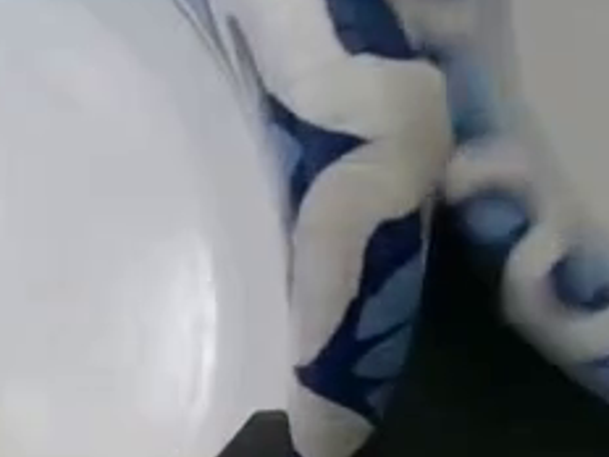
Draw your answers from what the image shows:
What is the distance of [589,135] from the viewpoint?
186 millimetres

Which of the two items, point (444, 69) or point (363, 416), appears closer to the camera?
point (363, 416)

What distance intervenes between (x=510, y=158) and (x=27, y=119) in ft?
0.271

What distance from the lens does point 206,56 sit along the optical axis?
0.416ft

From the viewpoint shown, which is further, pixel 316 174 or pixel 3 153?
pixel 3 153

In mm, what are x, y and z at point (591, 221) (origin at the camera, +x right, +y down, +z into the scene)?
(57, -1, 176)

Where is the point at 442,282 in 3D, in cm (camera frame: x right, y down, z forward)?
(2.9, 1.2, 18.3)

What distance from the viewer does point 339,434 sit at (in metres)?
0.085

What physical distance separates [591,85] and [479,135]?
2.20 inches

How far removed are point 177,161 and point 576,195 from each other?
86 mm

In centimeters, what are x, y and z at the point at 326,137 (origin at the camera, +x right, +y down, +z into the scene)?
(0.2, -0.8, 7.8)

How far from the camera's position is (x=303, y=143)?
0.080 metres

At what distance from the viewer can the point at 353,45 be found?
80mm

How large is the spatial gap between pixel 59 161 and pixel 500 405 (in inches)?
4.09

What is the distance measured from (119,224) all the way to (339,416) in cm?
7.3

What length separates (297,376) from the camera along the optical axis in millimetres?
84

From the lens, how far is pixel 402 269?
0.263ft

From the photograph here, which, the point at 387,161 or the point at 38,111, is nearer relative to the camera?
the point at 387,161

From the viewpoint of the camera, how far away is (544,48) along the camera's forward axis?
189mm

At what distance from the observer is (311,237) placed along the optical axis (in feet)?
0.261

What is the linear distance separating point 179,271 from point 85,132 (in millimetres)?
29
